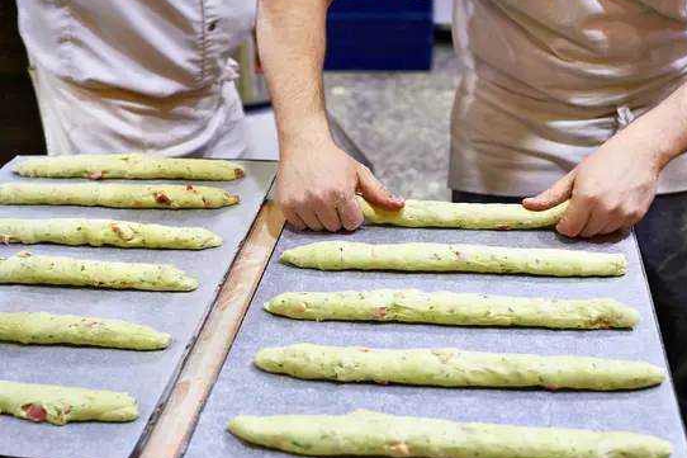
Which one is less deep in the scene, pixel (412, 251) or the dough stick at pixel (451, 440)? The dough stick at pixel (451, 440) is nearer.
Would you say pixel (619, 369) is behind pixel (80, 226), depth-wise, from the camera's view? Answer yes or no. No
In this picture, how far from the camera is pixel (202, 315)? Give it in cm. 94.9 centimetres.
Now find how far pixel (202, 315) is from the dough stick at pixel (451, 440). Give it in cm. I'd say 25.6 centimetres.
